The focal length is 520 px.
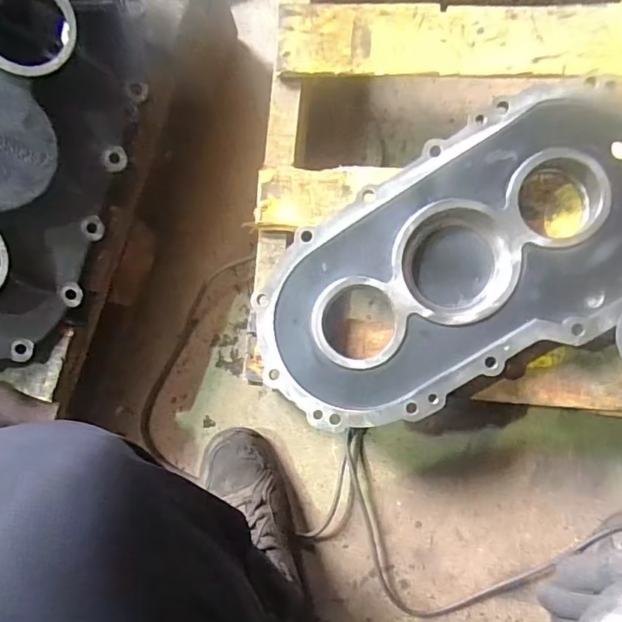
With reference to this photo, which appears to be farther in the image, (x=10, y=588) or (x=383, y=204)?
(x=383, y=204)

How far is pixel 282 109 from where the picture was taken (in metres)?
0.592

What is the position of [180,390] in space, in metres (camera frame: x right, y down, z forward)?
(-0.167, 0.105, 0.656)

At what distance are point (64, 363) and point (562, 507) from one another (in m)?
0.587

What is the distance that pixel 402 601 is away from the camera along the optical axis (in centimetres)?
59.4

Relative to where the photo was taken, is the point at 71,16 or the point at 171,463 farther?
the point at 171,463

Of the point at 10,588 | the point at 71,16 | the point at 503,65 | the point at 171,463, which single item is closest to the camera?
the point at 10,588

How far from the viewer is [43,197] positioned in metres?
0.503

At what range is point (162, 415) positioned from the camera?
65.6 cm

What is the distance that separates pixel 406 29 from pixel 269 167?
0.190m

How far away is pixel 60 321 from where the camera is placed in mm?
527

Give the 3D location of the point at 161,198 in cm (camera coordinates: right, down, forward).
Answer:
(-18.3, -13.0, 66.4)

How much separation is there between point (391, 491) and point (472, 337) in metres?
0.233

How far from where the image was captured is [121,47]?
1.721ft

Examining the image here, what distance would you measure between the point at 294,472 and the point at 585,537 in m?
0.354

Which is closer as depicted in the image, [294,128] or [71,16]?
[71,16]

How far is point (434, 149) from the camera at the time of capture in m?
0.507

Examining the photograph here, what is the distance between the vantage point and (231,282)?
0.672 meters

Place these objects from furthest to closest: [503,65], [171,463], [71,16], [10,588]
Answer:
[171,463] → [503,65] → [71,16] → [10,588]

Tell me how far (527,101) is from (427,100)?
0.629ft

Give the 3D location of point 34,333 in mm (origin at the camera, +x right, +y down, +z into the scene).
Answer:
(-274, 26, 516)

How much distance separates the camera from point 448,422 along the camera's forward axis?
0.619 meters

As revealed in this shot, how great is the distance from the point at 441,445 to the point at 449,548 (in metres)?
0.126
